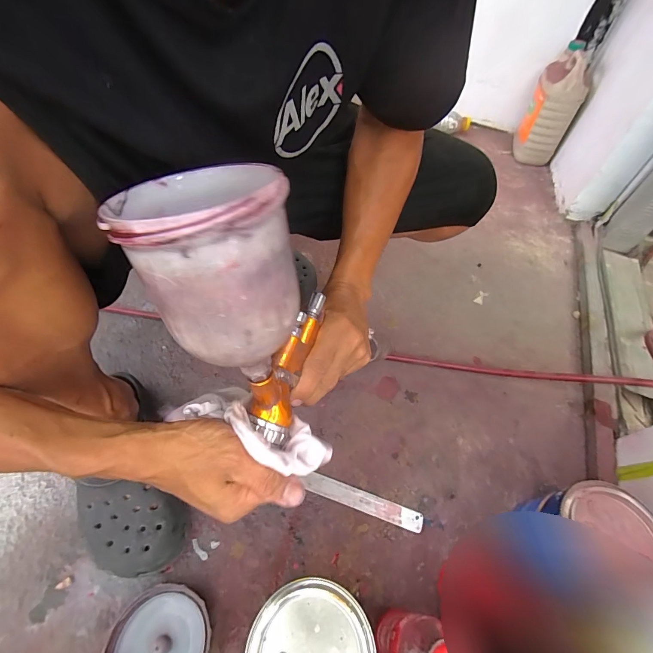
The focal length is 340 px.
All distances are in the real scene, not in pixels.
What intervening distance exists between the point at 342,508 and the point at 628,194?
92.0 centimetres

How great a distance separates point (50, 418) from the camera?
23.8 centimetres

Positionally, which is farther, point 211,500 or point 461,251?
point 461,251

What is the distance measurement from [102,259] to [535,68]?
4.583 feet

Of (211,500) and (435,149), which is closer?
(211,500)

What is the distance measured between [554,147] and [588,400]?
83.1 centimetres

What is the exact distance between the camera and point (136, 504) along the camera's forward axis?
413 millimetres

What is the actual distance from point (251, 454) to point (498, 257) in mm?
754

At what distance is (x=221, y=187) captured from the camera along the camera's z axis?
0.23 m

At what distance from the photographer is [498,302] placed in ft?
2.34

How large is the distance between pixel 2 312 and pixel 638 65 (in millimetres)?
1144

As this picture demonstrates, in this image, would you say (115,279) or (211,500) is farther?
(115,279)

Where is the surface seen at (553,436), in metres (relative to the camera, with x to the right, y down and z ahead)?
(0.367, 0.179, 0.548)

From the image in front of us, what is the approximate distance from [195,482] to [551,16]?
1518 millimetres

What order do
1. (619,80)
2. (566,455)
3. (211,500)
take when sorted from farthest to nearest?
1. (619,80)
2. (566,455)
3. (211,500)

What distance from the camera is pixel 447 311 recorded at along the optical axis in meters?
0.69

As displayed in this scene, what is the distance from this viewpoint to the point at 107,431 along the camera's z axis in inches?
10.07

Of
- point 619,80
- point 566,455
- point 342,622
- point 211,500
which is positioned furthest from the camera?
point 619,80

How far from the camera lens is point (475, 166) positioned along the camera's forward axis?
1.536ft

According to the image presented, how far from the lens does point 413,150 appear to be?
0.39m

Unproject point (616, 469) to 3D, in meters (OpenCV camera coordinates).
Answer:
(0.427, 0.211, 0.497)

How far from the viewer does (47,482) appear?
1.504ft

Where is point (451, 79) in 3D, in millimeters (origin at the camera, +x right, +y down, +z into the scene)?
(118, -234, 321)
